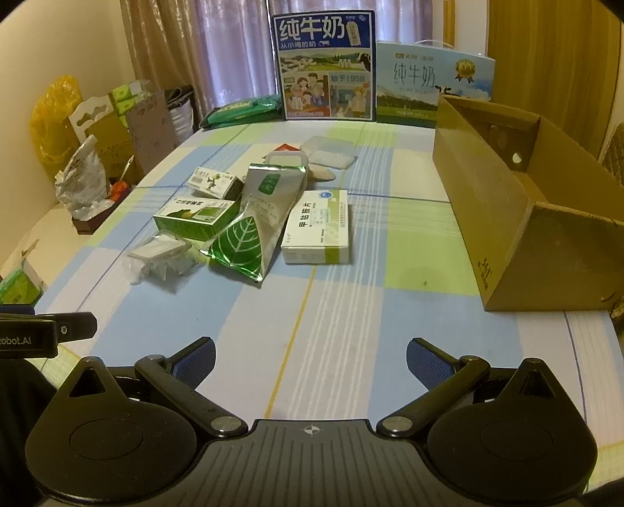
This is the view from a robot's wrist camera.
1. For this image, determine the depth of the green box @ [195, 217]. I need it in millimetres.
356 mm from the camera.
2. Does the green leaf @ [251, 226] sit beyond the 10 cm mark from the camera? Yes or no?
yes
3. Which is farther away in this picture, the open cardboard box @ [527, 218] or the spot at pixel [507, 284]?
My answer is the spot at pixel [507, 284].
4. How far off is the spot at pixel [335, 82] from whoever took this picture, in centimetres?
I'd say 56.7 cm.
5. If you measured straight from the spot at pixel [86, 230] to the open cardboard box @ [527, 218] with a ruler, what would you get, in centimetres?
Around 127.1 cm.
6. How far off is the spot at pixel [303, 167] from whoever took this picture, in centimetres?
Roughly 40.4 cm.
